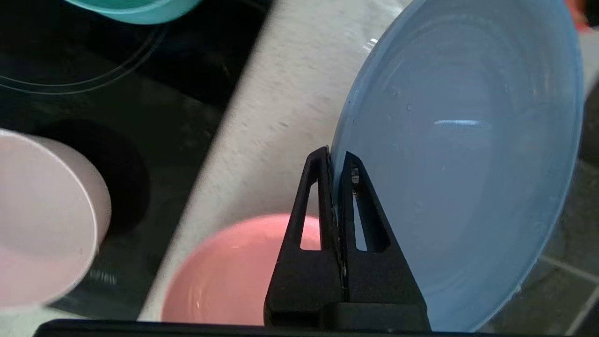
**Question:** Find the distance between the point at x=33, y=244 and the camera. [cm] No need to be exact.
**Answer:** about 25 cm

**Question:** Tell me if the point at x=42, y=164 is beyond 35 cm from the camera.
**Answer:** no

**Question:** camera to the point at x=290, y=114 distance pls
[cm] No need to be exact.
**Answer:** about 25 cm

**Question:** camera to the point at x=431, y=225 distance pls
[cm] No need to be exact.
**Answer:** about 19 cm

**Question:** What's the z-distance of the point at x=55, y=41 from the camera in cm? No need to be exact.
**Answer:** about 22 cm

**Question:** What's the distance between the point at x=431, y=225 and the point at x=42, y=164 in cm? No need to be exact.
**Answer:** about 28 cm

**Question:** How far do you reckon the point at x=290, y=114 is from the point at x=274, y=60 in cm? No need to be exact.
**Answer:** about 4 cm

